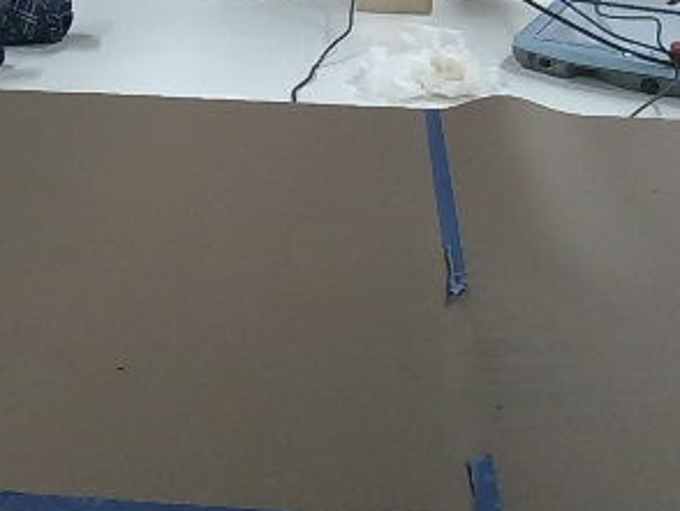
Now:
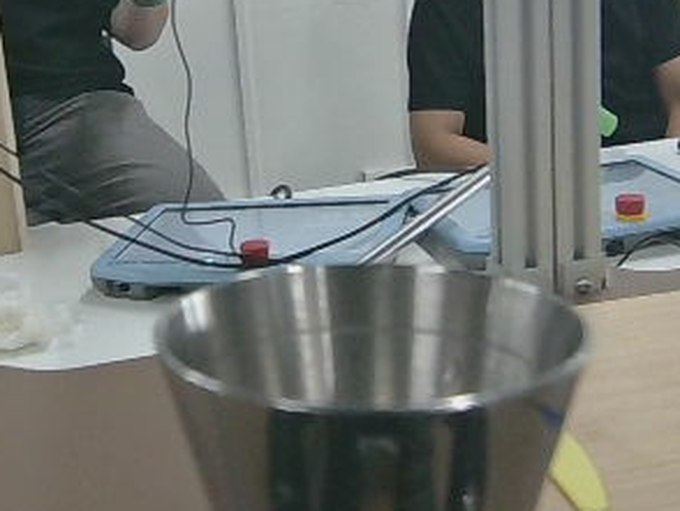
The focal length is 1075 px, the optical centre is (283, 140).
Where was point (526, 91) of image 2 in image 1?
out of view
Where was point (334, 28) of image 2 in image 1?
out of view
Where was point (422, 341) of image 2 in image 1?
out of view
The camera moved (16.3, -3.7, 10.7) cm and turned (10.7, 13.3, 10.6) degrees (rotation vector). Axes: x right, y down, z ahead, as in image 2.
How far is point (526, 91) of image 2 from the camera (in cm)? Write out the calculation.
In image 1: out of view, so can't triangulate
Estimated depth ~ 63.1 cm
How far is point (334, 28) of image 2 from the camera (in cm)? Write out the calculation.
In image 1: out of view, so can't triangulate
Estimated depth ~ 261.8 cm
